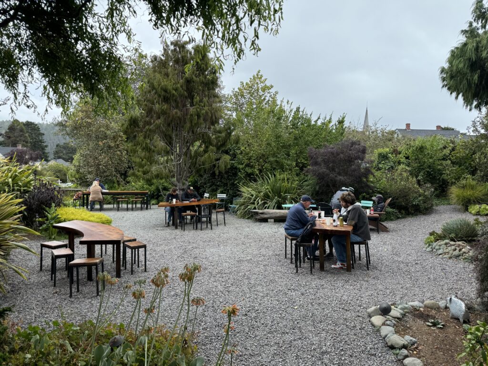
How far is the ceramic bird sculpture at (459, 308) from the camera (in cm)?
410.9
